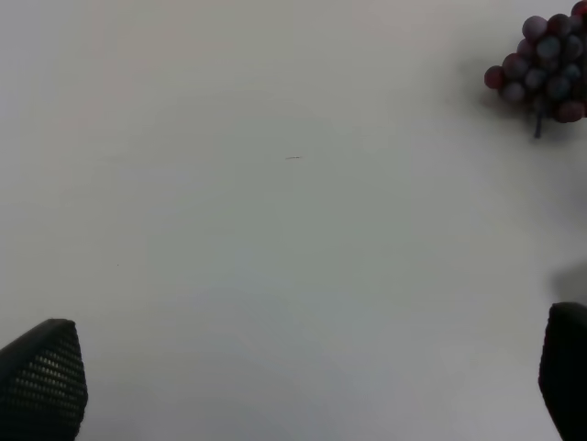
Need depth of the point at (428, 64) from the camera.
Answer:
Approximately 19.9 in
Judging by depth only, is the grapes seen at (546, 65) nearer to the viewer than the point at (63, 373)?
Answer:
No
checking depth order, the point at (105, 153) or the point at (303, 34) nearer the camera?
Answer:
The point at (105, 153)
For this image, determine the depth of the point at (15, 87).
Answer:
Approximately 18.9 in
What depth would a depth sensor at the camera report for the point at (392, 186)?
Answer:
Approximately 17.0 in
